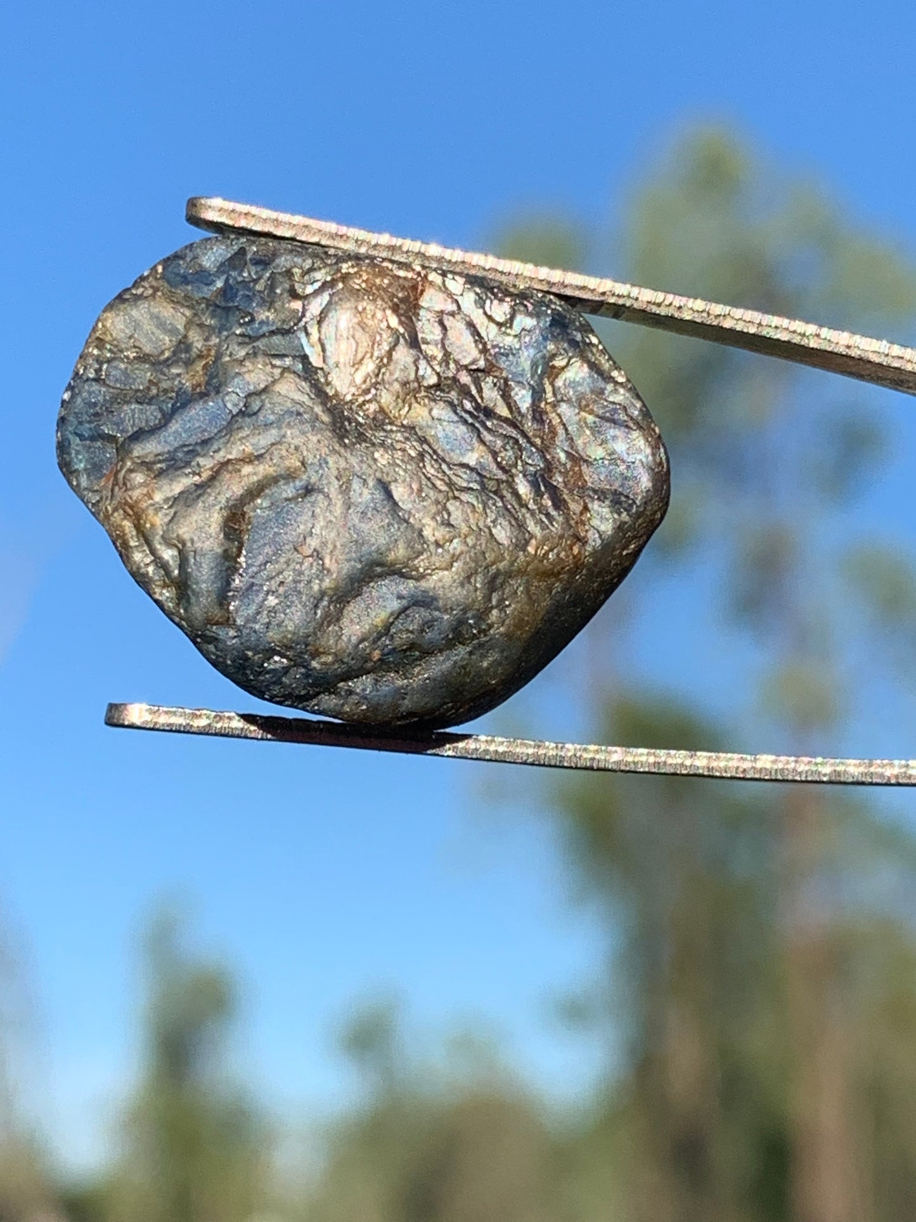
> Set the gripper width for the rough gemstone specimen at (361, 472): how wide is it, in m?
I'd estimate 0.016 m.
